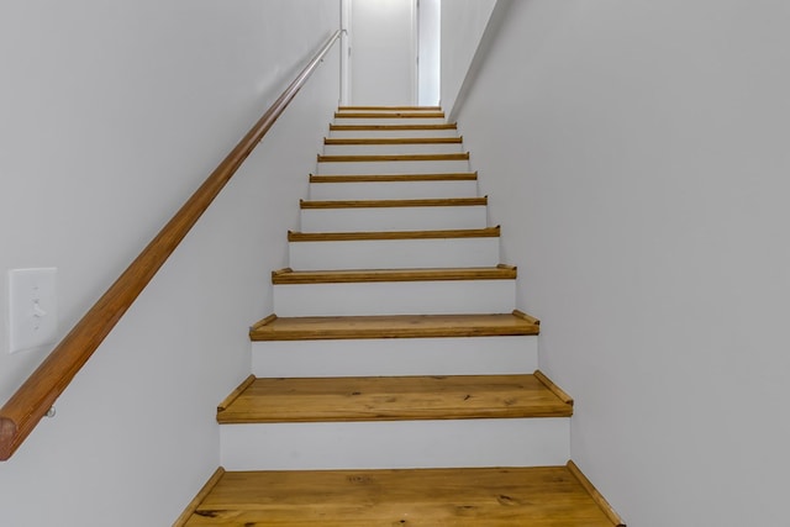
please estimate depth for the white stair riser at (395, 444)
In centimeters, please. 146.8
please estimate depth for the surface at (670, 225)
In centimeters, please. 103.1
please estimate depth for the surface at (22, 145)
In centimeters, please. 82.5
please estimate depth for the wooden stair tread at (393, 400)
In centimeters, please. 152.5
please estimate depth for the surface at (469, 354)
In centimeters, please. 171.8
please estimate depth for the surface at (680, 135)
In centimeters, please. 99.9
